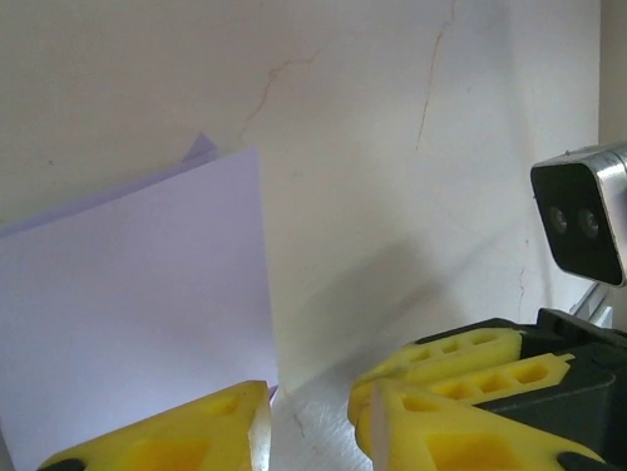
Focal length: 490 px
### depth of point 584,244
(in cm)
About 15.9cm from the camera.

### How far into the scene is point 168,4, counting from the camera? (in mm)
Roughly 150mm from the viewpoint.

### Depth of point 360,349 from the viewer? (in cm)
Its depth is about 24.5cm.

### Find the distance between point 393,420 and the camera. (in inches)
Its depth is about 2.9in.

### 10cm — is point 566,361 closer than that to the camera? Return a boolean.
False

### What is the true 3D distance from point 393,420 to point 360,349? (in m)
Estimated: 0.173m.

